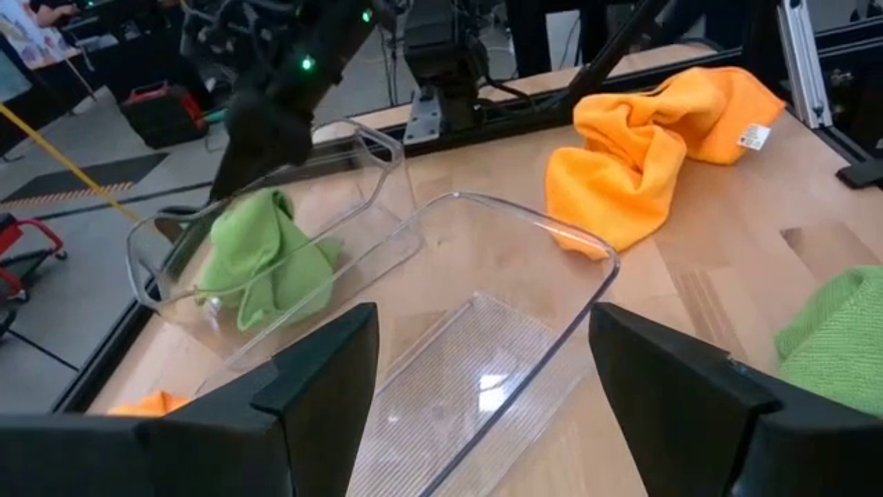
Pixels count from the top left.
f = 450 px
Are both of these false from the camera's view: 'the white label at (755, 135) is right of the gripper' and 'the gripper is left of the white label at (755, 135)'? no
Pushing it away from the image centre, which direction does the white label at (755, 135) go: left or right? right
